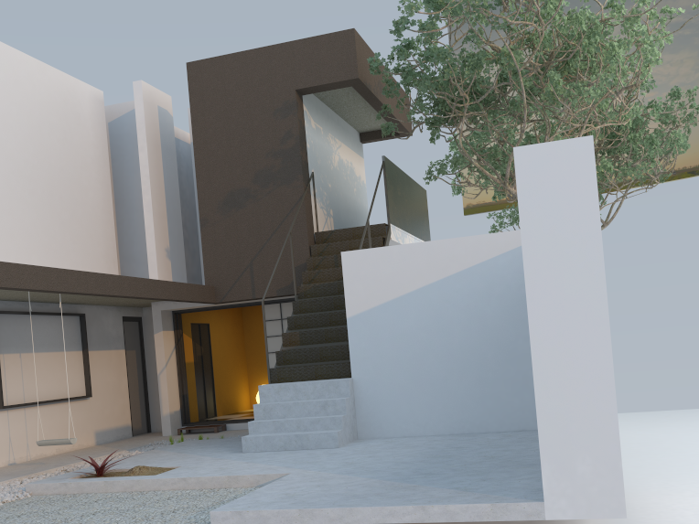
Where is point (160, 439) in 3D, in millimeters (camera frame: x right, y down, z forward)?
(-2941, 2756, 12376)

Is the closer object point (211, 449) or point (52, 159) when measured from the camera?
point (211, 449)

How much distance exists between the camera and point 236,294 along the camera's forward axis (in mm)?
12401

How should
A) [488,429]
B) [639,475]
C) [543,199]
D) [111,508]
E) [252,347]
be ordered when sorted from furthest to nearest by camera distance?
[252,347] → [639,475] → [488,429] → [111,508] → [543,199]

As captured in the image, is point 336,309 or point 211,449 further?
point 336,309

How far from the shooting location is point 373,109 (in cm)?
1428

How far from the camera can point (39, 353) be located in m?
11.3

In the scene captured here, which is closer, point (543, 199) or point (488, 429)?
point (543, 199)

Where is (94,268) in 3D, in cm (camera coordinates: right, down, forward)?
(-405, 11, 1293)

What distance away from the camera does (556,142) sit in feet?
16.8

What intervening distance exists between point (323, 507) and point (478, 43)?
22.7 ft

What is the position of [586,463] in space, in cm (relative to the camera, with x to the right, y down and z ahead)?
(147, 124, 489)

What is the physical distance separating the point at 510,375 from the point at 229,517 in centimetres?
439

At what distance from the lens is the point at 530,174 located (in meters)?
5.15

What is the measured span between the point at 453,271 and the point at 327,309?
2.28 meters

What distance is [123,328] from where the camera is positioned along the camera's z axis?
13.5m

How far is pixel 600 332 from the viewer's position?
16.2ft

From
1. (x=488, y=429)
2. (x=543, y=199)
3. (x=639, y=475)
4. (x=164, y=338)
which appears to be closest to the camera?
(x=543, y=199)

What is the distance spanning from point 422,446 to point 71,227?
7.02 m

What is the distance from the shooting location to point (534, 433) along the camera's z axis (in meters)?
8.50

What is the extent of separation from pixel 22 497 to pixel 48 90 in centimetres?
687

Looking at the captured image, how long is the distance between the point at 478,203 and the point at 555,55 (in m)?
13.1

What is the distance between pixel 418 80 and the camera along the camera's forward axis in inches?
428
